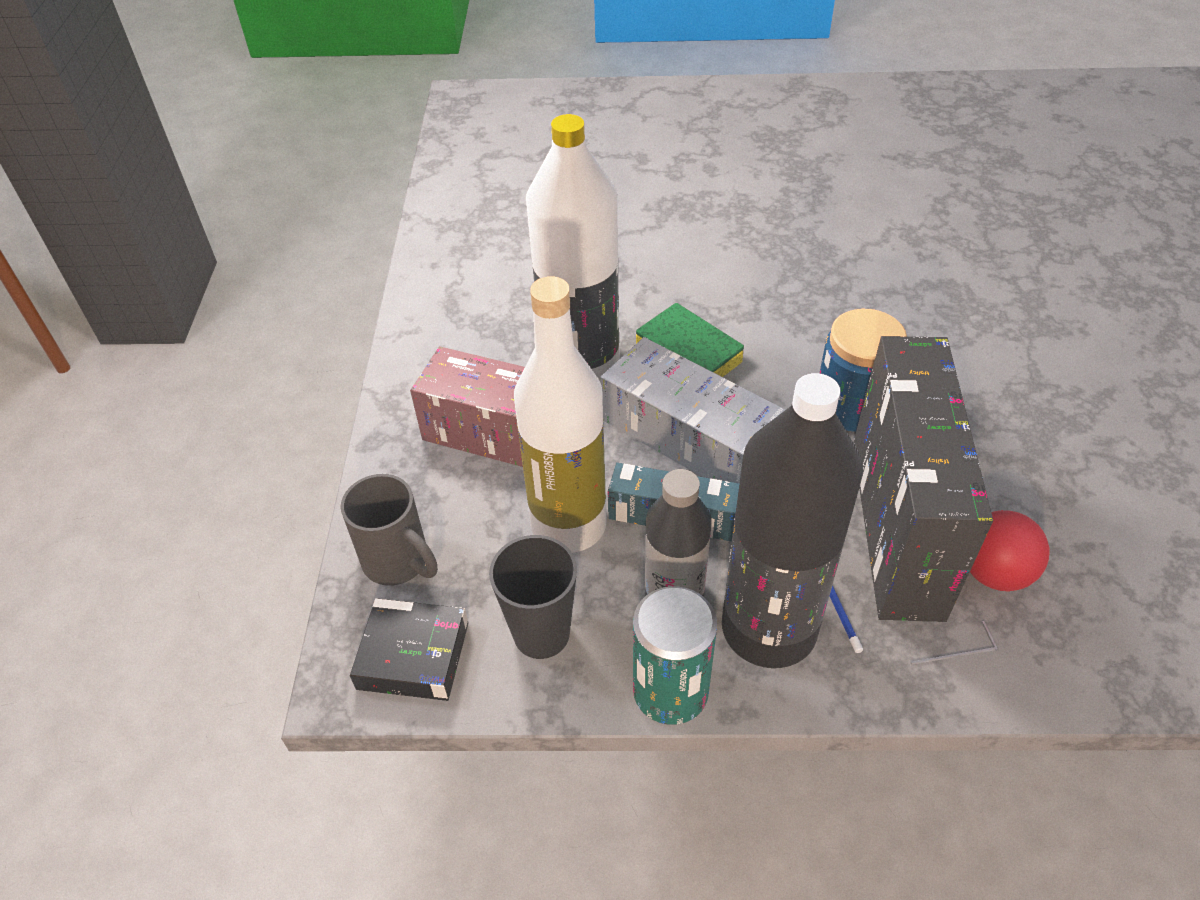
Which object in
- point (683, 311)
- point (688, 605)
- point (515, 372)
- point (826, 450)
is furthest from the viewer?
point (683, 311)

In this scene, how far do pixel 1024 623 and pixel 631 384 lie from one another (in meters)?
0.44

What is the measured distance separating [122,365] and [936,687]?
1.82 meters

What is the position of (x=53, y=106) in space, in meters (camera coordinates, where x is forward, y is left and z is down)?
(1.703, 0.933, -0.587)

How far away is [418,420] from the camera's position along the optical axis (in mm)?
1046

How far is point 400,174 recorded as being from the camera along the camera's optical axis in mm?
2517

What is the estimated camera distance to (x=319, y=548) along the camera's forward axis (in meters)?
1.77

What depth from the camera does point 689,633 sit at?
772 mm

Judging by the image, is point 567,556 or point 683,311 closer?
point 567,556

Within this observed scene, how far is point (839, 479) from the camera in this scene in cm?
70.6

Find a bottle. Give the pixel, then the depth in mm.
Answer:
(790, 527), 727 mm

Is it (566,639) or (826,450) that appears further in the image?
(566,639)

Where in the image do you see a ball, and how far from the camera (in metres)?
(1011, 553), 0.881 metres

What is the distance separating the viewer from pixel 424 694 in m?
0.87

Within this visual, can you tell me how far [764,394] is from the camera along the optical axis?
3.619ft

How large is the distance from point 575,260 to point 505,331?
0.24 m

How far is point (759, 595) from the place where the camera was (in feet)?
2.65

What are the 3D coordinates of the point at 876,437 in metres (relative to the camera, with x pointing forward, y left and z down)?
(0.941, -0.261, -0.012)

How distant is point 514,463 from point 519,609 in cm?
25.7
